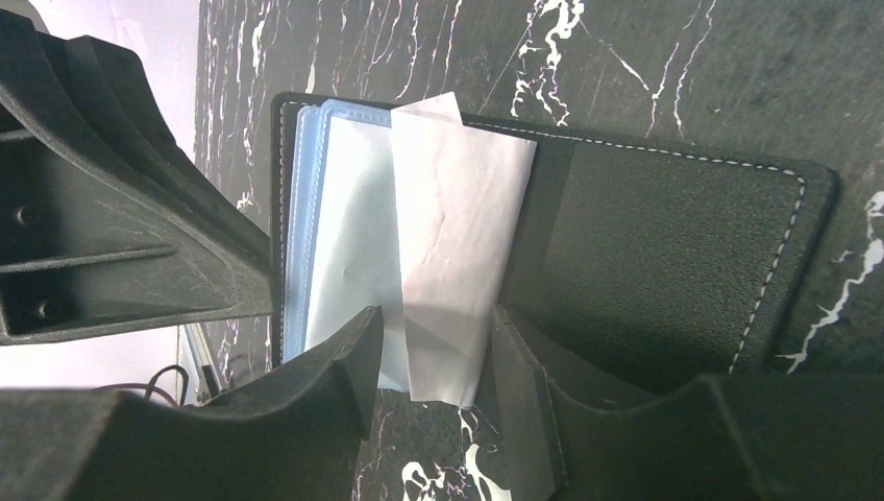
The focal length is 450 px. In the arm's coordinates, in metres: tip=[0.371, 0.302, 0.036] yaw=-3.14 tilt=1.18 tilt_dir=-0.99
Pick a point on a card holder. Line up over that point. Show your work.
Card holder: pixel (667, 232)
Spot straight below the gripper: (437, 313)
Gap right in the picture ~ 0.066 m
Gap up in the picture ~ 0.024 m
Picture right, in the arm's axes = (cos(yaw), sin(yaw)) = (cos(-3.14), sin(-3.14)) = (-1.000, -0.002)
Picture up, in the arm's axes = (-sin(yaw), cos(yaw)) = (0.002, -1.000)
Move = gap right * picture right + gap up * picture up = 0.066 * (-1.000, -0.002) + 0.024 * (0.002, -1.000) = (-0.066, -0.024) m
New position = tip + move = (0.371, 0.302) + (-0.066, -0.024) = (0.305, 0.278) m
Distance to move = sqrt((-0.066)**2 + (-0.024)**2) = 0.070 m
Lined up before the move (within 0.02 m)? 0.070 >= 0.02, so no
